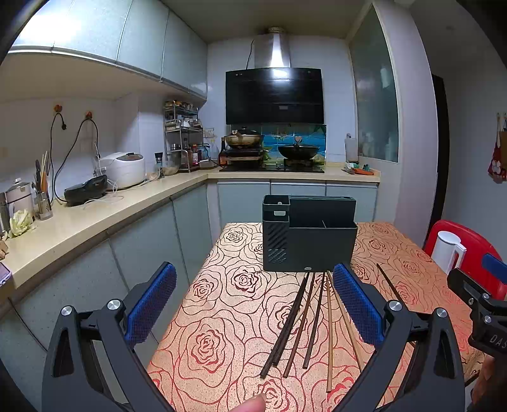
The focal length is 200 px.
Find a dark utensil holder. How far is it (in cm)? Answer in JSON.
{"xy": [307, 234], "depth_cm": 39.8}
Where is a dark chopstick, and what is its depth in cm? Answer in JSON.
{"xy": [316, 321], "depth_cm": 28.7}
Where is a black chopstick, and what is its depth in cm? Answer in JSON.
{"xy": [294, 308], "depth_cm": 32.3}
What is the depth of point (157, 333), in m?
0.728
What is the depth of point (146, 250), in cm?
72.4
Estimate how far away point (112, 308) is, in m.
0.060
